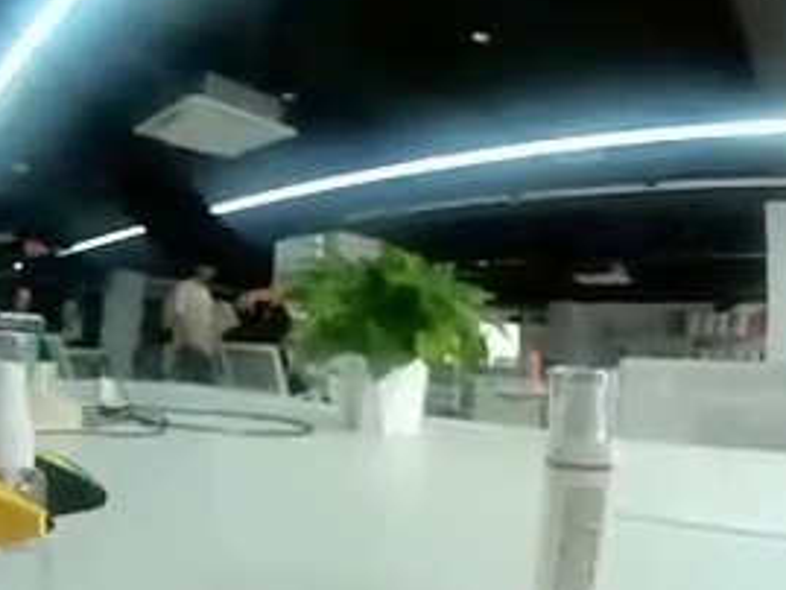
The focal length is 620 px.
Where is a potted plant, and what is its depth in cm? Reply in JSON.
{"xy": [390, 313], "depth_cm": 96.1}
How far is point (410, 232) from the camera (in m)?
5.564
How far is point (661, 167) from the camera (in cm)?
440.5
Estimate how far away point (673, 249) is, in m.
5.224
